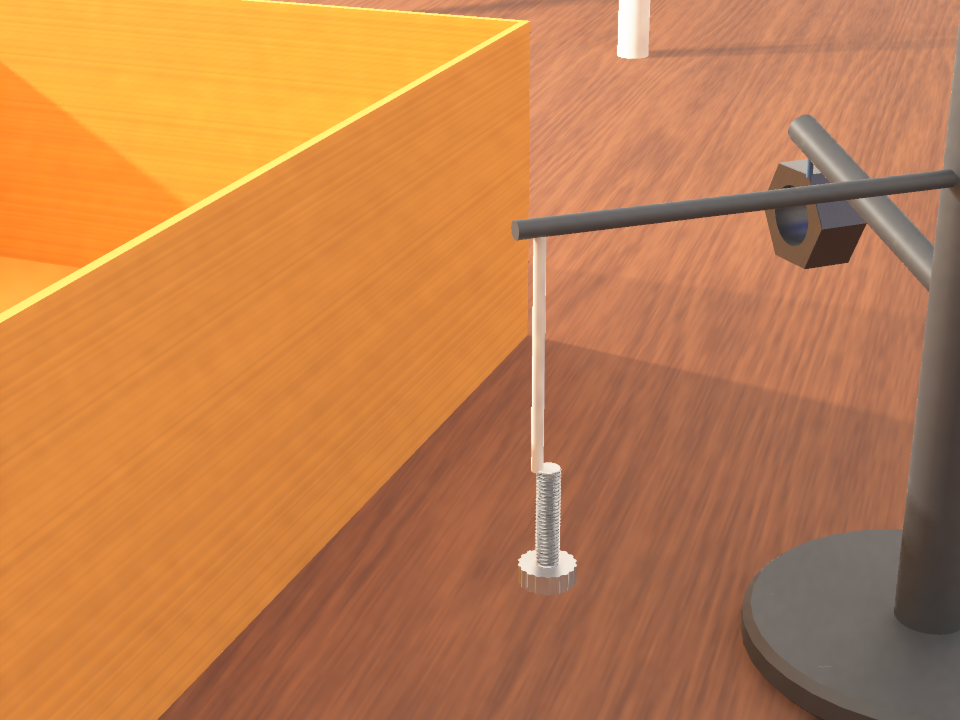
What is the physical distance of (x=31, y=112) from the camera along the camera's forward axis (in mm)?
961

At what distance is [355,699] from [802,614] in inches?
6.57

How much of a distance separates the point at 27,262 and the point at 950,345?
61.8cm

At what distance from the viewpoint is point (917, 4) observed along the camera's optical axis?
67.75 inches

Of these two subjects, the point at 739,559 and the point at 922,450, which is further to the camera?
the point at 739,559

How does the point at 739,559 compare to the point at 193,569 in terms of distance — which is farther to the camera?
the point at 739,559

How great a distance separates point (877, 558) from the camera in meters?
0.65

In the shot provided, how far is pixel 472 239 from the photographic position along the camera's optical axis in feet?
2.62

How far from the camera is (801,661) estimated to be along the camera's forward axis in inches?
23.03

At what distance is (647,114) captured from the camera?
1321 millimetres

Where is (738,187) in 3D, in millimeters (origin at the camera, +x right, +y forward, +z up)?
(178, 1143, 119)

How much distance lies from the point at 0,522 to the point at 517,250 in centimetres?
43.1

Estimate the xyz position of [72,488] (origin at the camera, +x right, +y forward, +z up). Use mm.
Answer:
(-124, 508, -39)

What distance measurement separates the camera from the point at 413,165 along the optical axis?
28.34 inches

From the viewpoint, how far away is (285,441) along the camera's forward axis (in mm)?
641

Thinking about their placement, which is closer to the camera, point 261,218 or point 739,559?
point 261,218

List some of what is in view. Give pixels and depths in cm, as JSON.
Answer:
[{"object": "nut", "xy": [812, 224], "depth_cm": 64.8}]

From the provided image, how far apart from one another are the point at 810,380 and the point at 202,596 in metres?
0.37
